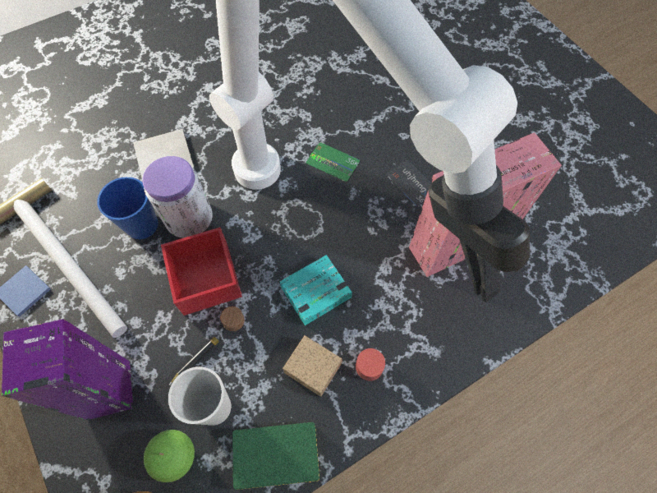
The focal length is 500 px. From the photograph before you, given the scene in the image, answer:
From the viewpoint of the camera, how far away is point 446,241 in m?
0.706

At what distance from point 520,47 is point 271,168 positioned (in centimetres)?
60.1

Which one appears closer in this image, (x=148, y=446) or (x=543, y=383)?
(x=148, y=446)

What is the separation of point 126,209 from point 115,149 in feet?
0.510

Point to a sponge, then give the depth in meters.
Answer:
[274, 455], 0.672 meters

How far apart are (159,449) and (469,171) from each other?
518mm

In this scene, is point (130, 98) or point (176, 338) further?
point (130, 98)

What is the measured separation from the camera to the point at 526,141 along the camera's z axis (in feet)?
2.191

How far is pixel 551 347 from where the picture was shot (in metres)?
1.662

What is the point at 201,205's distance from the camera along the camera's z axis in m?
0.796

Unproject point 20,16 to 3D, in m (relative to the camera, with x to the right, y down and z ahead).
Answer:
(-0.648, -0.484, 1.047)

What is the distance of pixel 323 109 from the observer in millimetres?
970

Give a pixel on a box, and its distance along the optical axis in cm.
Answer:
(315, 289), 78.0 cm

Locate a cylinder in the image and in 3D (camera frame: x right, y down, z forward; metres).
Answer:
(232, 318), at (-0.147, 0.110, 0.763)

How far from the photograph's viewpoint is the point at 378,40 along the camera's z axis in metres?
0.410

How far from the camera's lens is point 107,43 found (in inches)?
41.26

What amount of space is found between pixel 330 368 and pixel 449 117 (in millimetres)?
437

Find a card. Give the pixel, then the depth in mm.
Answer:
(410, 181), 896 mm

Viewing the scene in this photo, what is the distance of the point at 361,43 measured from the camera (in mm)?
1049

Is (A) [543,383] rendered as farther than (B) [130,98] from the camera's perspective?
Yes

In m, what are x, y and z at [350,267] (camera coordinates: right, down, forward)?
(0.036, 0.035, 0.824)
